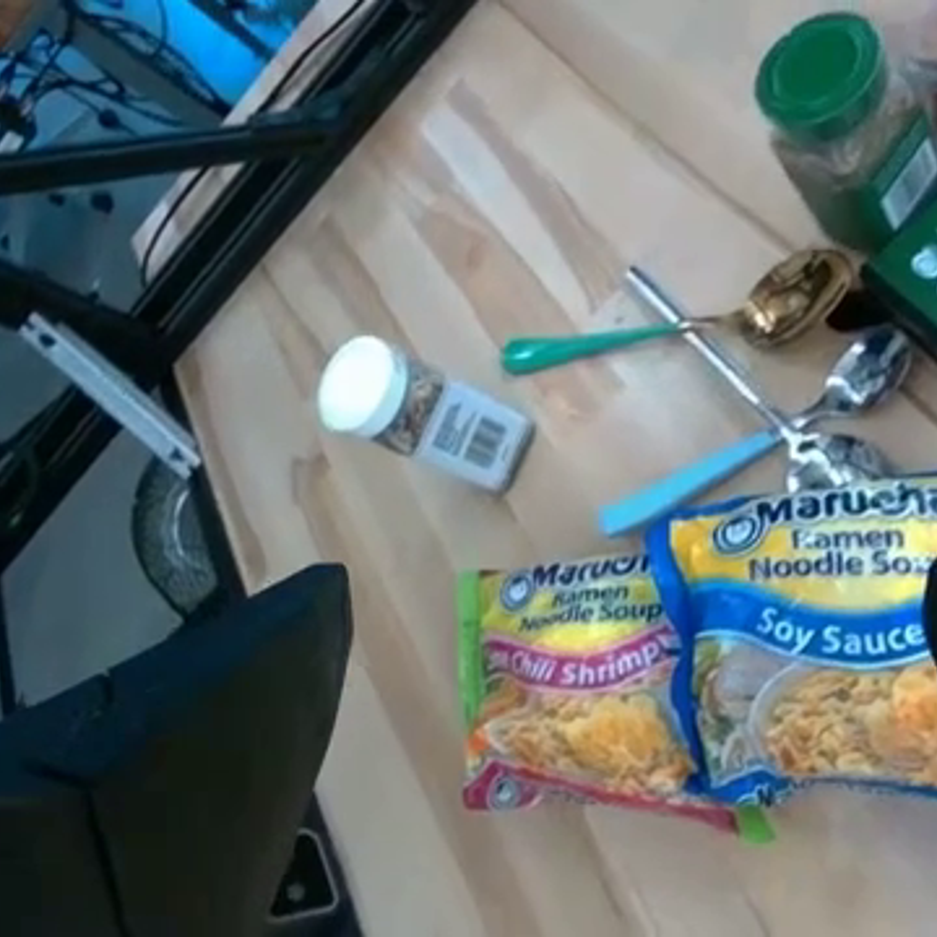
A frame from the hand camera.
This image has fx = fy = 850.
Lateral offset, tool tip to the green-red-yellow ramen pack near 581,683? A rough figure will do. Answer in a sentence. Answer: To be in line with the green-red-yellow ramen pack near 581,683, the fingertips should slide 1 centimetre left.
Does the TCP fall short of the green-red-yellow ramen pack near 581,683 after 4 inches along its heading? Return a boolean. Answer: true
